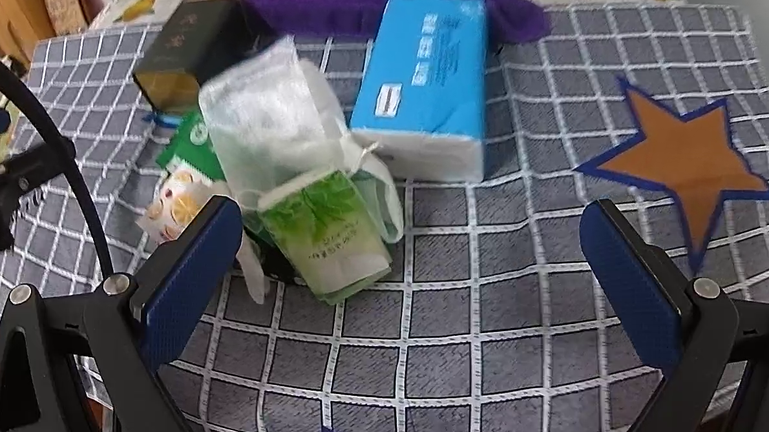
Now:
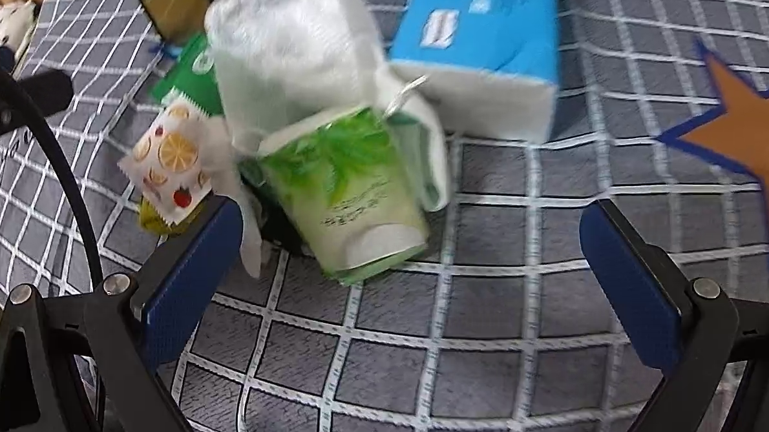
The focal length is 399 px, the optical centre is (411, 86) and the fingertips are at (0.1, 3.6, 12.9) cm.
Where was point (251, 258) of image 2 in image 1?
[255, 288]
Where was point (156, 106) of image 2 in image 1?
[158, 170]
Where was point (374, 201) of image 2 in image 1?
[347, 239]
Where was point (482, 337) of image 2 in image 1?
[439, 335]
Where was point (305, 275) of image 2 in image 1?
[299, 300]
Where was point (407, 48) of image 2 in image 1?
[364, 116]
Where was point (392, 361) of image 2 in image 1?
[373, 359]
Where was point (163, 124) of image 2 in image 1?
[171, 188]
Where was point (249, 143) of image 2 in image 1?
[248, 200]
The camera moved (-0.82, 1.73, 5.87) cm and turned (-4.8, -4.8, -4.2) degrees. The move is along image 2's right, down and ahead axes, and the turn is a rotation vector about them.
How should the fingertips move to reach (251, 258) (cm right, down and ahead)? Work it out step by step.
In image 1: (255, 288)
Lens distortion: too large to triangulate
Depth ≈ 17.0 cm
Right of the camera ≈ -7.8 cm
Down from the camera ≈ 8.4 cm
From the fingertips = (right, down, depth) − fingertips = (-7.8, 8.4, 17.0) − (0.1, 3.6, 12.9) = (-7.9, 4.8, 4.1) cm
Between the fingers? no
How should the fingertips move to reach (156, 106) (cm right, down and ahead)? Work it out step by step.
In image 1: (158, 170)
Lens distortion: too large to triangulate
Depth ≈ 26.2 cm
Right of the camera ≈ -19.6 cm
Down from the camera ≈ 1.5 cm
From the fingertips = (right, down, depth) − fingertips = (-19.6, 1.5, 26.2) − (0.1, 3.6, 12.9) = (-19.7, -2.1, 13.3) cm
Between the fingers? no
